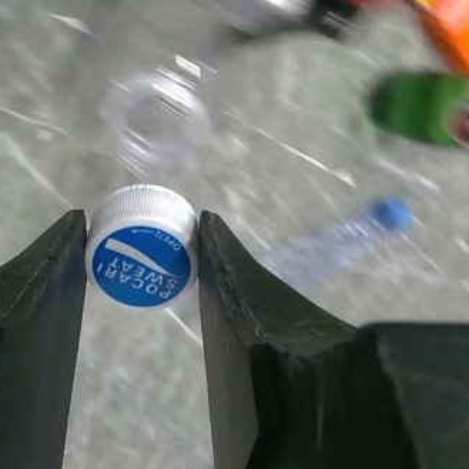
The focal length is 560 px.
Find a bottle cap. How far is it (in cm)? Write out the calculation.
Position in the image: (140, 258)
Edges: (139, 307), (143, 184)
Span in the image = sqrt((143 - 139)^2 + (307 - 184)^2) = 123 px
True span ≈ 3.1 cm
Distance = focal length * true span / span in the image = 560 * 3.1 / 123 = 14.1 cm
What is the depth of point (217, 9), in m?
0.169
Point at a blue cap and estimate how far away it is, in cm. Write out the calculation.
Position in the image: (394, 215)
Edges: (377, 199), (405, 227)
Span in the image = sqrt((405 - 377)^2 + (227 - 199)^2) = 40 px
True span ≈ 3.8 cm
Distance = focal length * true span / span in the image = 560 * 3.8 / 40 = 53.2 cm
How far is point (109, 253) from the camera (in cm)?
13.8
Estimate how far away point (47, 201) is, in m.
0.448
